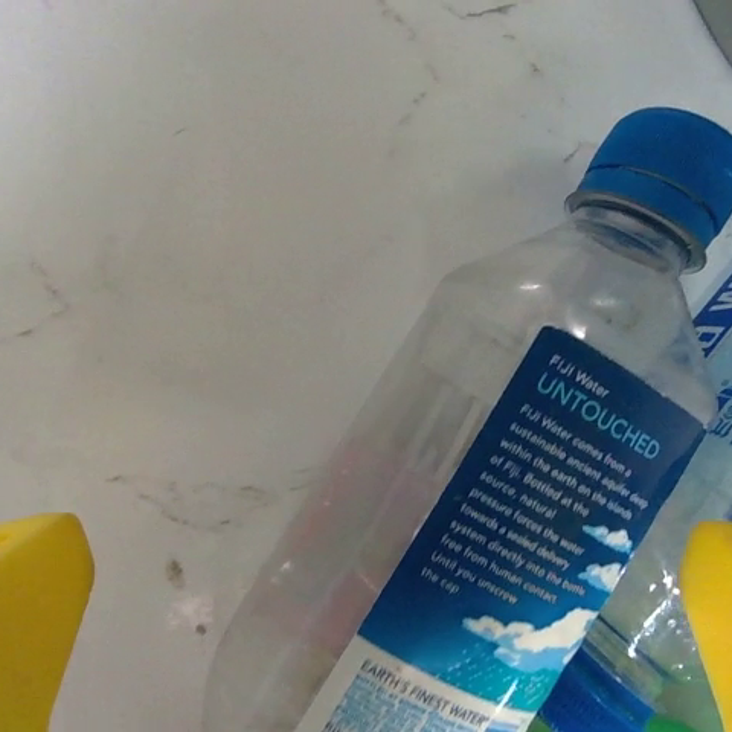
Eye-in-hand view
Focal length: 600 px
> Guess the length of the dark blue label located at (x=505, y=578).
Around 6.1 cm.
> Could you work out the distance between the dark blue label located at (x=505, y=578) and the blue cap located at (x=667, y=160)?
Around 8.5 cm.
